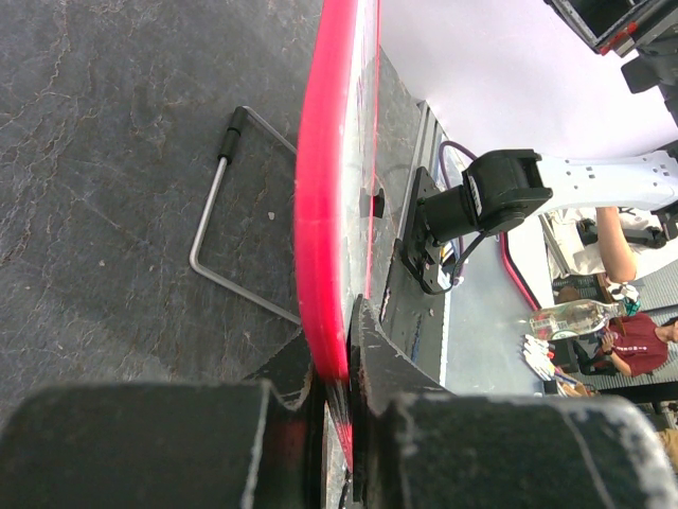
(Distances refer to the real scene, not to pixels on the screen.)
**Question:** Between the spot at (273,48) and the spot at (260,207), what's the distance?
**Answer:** approx. 18.3 centimeters

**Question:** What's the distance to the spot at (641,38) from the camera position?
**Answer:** approx. 22.5 centimeters

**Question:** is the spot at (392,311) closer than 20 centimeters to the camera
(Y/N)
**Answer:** N

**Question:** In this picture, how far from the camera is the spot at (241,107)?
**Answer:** approx. 32.6 centimeters

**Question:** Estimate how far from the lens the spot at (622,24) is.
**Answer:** approx. 22.0 centimeters

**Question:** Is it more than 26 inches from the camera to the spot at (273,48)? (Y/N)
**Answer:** N

